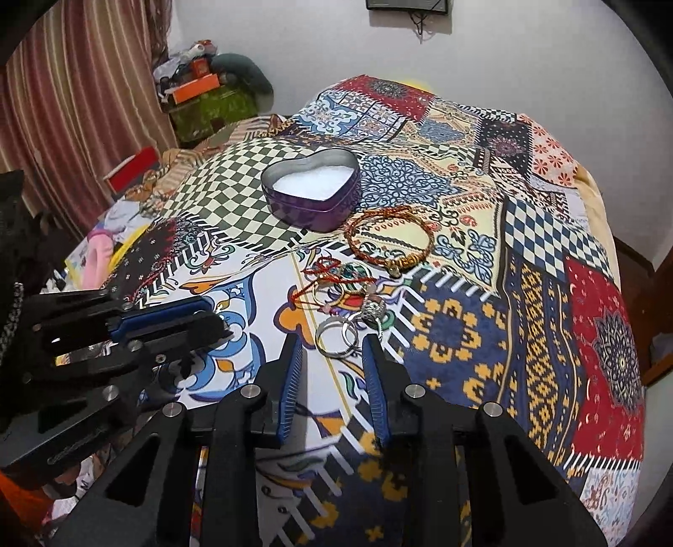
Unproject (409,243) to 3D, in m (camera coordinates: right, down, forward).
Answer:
(0.056, -0.024, 0.172)

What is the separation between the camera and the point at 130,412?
6.6 cm

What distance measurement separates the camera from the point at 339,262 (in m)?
0.166

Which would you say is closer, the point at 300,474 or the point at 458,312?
the point at 300,474

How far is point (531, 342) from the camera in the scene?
13.0 cm

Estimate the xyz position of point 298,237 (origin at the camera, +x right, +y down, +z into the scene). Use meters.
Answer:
(-0.026, -0.037, 0.229)

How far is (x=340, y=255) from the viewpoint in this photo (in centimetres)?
17.3

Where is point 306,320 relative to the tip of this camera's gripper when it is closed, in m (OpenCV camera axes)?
(-0.013, -0.014, 0.011)

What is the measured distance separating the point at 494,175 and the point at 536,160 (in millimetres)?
249

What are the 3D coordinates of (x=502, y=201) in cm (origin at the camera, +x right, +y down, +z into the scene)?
(16.9, -7.5, 20.3)

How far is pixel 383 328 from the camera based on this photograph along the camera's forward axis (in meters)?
0.134

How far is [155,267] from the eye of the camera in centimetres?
20.5

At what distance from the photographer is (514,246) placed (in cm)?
18.5

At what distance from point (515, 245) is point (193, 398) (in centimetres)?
25.9

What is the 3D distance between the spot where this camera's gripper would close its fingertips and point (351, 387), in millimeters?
26

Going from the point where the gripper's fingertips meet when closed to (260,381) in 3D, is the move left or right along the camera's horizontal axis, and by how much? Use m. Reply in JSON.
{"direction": "left", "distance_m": 0.025}

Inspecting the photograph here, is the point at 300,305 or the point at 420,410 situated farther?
the point at 300,305

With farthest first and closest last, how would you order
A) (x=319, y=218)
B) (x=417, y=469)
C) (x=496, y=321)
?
(x=319, y=218) → (x=496, y=321) → (x=417, y=469)

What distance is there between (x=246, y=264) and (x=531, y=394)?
0.219 meters

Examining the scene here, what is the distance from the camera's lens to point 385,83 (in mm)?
572

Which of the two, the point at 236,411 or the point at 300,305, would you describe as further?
the point at 300,305

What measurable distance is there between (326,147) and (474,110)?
0.518 m

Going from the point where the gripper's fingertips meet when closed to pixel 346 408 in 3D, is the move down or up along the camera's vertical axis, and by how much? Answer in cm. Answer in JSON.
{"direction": "down", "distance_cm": 1.9}

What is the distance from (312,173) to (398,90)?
0.548 metres

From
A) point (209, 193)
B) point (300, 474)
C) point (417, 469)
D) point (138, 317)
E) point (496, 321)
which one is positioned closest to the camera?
point (417, 469)

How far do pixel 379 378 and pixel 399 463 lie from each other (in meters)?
0.037

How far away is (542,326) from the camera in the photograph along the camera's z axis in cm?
14.3
